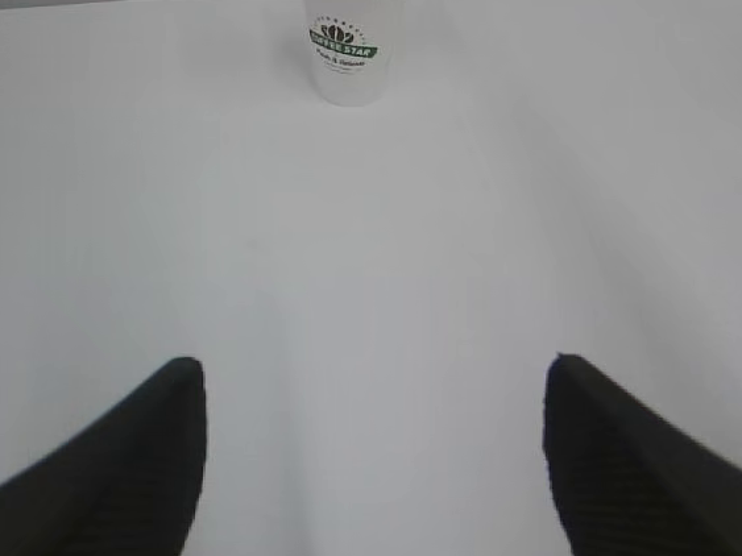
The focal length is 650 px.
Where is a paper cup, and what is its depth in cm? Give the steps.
Location: (344, 41)
Opposite edges: (307, 22), (402, 22)
Apparent size = 402 - 307 = 95 px
True size ~ 7.1 cm
Distance = focal length * true size / apparent size = 650 * 7.1 / 95 = 48.6 cm
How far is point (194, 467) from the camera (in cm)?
10.4
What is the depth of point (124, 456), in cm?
8.2
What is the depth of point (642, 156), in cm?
51.6
